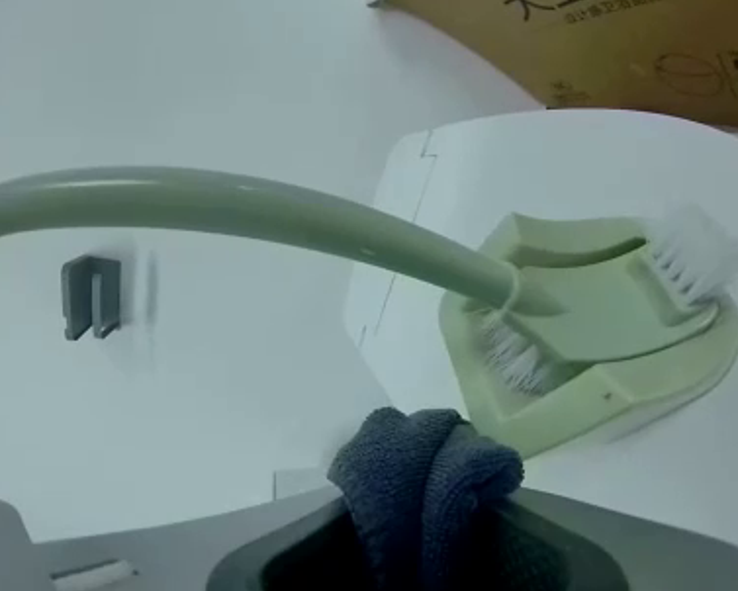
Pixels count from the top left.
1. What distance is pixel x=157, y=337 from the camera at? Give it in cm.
68.1 cm
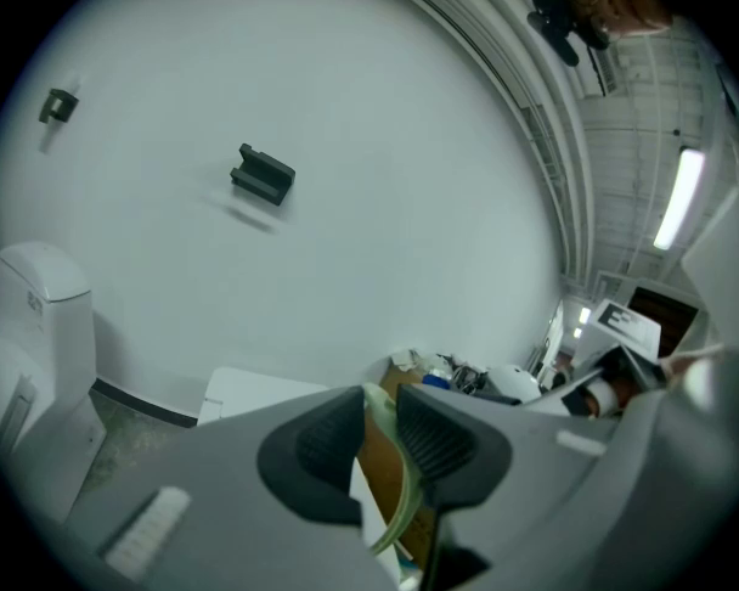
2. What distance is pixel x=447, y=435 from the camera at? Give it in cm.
6.4 cm
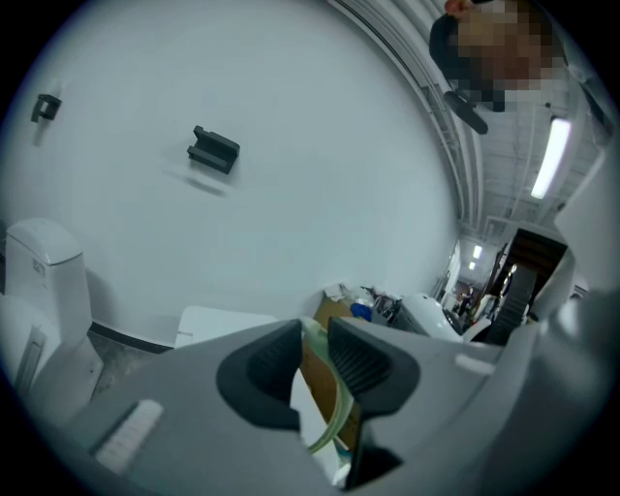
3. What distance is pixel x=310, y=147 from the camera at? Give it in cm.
59.4 cm
